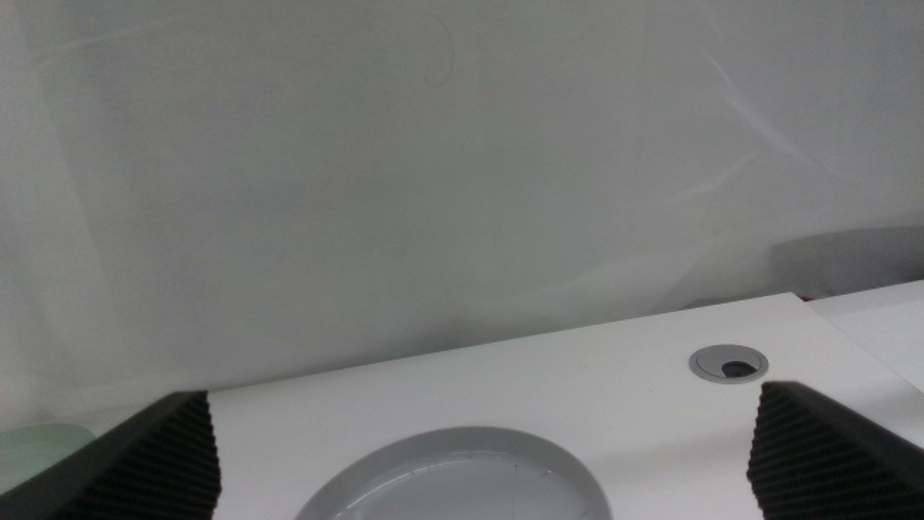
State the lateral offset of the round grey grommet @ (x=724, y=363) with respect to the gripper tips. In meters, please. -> Just about 0.198 meters right.
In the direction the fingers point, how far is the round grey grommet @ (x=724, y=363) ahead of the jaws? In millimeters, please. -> Approximately 357 millimeters.
